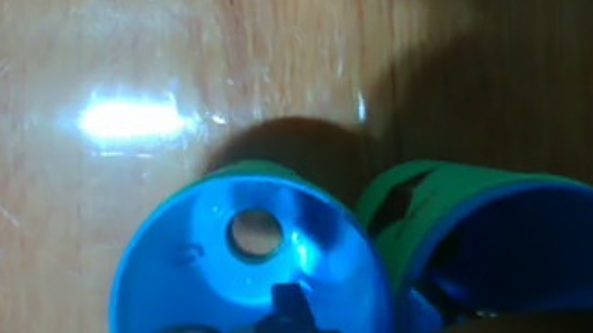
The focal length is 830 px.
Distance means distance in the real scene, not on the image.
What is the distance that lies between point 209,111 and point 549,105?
0.431ft

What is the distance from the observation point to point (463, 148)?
0.33 metres

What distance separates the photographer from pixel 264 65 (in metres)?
0.32

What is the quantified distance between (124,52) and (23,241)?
0.281ft

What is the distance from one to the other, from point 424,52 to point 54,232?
16.1 centimetres

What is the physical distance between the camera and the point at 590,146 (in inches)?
13.17

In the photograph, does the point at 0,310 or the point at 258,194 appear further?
the point at 0,310

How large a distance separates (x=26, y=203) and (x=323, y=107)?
0.12 metres

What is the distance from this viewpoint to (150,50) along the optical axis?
0.32 meters

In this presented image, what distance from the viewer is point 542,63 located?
0.33m

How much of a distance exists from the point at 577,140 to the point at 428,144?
0.186 ft

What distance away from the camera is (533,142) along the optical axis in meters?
0.33

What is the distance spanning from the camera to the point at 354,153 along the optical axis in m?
0.33

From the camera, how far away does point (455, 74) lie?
327 mm

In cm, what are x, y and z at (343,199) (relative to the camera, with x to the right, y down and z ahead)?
(1.8, 1.3, 33.1)

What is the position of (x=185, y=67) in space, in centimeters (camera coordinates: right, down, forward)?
(-4.3, -3.9, 32.0)

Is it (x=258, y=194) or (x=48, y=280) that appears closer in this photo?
(x=258, y=194)

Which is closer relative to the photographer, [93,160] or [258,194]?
[258,194]

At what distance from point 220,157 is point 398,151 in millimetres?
70

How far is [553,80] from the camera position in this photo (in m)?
0.33

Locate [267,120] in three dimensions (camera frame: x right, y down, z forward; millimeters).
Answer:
(-11, -18, 325)
